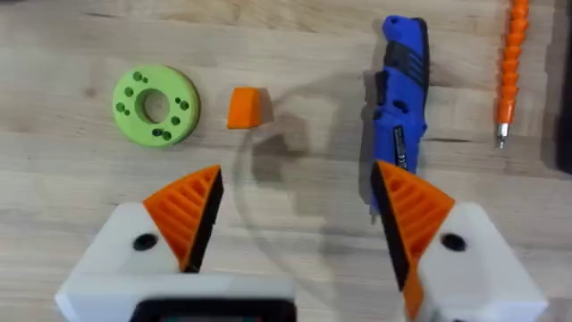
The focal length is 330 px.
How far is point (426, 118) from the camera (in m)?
0.364
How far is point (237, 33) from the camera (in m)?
0.356
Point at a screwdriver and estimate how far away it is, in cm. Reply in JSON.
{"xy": [509, 86], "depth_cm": 34.6}
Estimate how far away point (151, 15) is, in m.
0.356
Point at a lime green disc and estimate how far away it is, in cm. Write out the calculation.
Position in the image: (147, 79)
Endpoints: (113, 105), (198, 105)
Apparent size = 198 - 113 = 85 px
Real size: about 9.2 cm
Depth = focal length * real size / apparent size = 330 * 9.2 / 85 = 35.7 cm
